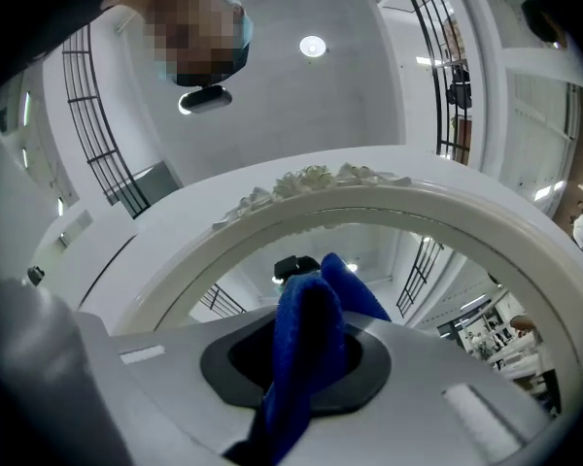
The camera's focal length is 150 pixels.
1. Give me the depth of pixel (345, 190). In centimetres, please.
20.3 cm.
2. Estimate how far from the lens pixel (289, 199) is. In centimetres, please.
22.8 cm.
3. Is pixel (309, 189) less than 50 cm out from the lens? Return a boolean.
True
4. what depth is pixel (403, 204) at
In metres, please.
0.161 m.
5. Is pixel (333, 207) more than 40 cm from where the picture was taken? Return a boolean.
False
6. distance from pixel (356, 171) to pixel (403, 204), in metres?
0.085 m.
